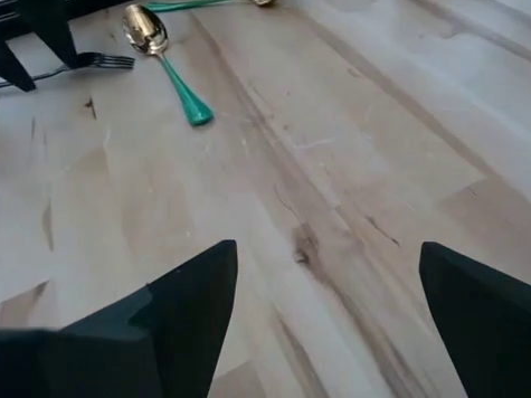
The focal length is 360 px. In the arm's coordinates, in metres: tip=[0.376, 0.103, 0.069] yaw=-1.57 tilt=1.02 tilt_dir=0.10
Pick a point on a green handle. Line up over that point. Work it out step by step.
Green handle: at (199, 113)
Where the gripper would land: (348, 339)
Error right in the image ~ -0.106 m
Error up in the image ~ 0.182 m
Image right, in the arm's axes = (cos(yaw), sin(yaw)) = (cos(-1.57), sin(-1.57)) = (0.001, -1.000)
Image up, in the arm's axes = (-sin(yaw), cos(yaw)) = (1.000, 0.001)
Move = error right * image right + error up * image up = -0.106 * (0.001, -1.000) + 0.182 * (1.000, 0.001) = (0.182, 0.106) m
New position = tip + move = (0.376, 0.103) + (0.182, 0.106) = (0.558, 0.209) m
Length of the move = sqrt(0.182**2 + 0.106**2) = 0.211 m
Already lined up (within 0.02 m)? 0.211 >= 0.02, so no
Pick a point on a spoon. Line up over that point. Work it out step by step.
Spoon: at (147, 35)
Where the gripper would land: (348, 339)
Error right in the image ~ -0.179 m
Error up in the image ~ 0.302 m
Image right, in the arm's axes = (cos(yaw), sin(yaw)) = (cos(-1.57), sin(-1.57)) = (0.001, -1.000)
Image up, in the arm's axes = (-sin(yaw), cos(yaw)) = (1.000, 0.001)
Move = error right * image right + error up * image up = -0.179 * (0.001, -1.000) + 0.302 * (1.000, 0.001) = (0.302, 0.179) m
New position = tip + move = (0.376, 0.103) + (0.302, 0.179) = (0.678, 0.282) m
Length of the move = sqrt(0.302**2 + 0.179**2) = 0.351 m
Already lined up (within 0.02 m)? 0.351 >= 0.02, so no
